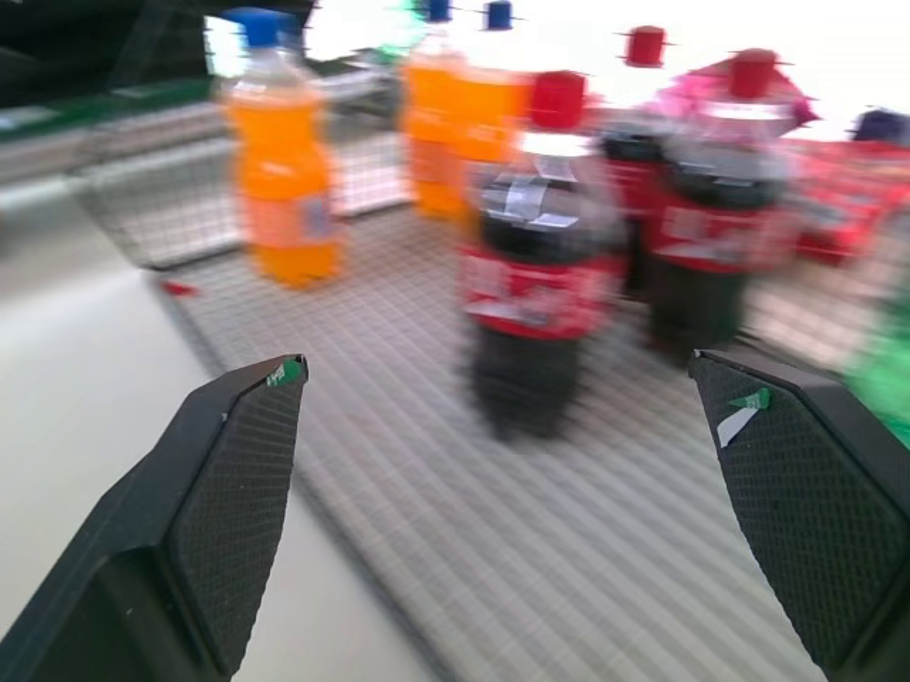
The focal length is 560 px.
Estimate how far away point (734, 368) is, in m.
0.087
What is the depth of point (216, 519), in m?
0.065
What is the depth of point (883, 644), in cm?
6.2
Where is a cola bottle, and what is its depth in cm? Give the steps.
Pixel: (545, 256)
Edges: (543, 74), (543, 435)
Size in pixels = 435 - 74 = 361 px
Real size: about 14.8 cm
Distance = focal length * real size / size in pixels = 560 * 14.8 / 361 = 23.0 cm
